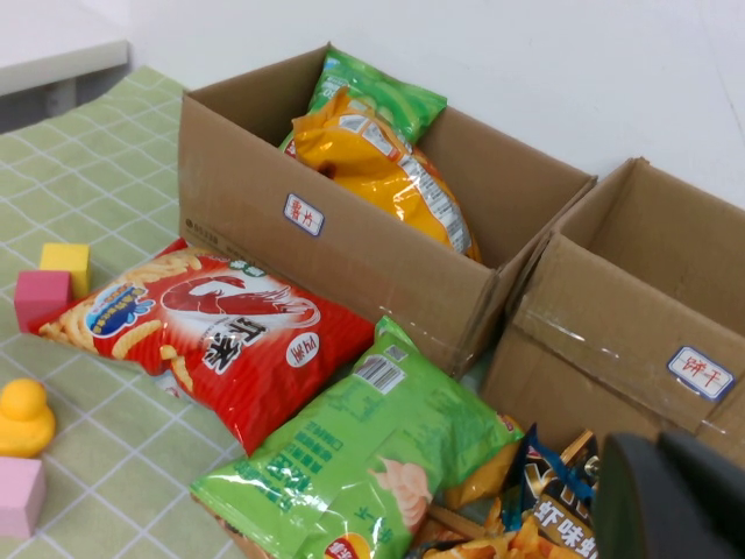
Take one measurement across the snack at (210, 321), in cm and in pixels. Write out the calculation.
True span ≈ 11.3 cm
Edges: (171, 391), (244, 262)
Span in pixels = √((244 - 171)² + (391 - 262)²) = 148 px
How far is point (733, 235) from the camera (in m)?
0.596
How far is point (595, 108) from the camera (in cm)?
64.4
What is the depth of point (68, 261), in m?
0.566
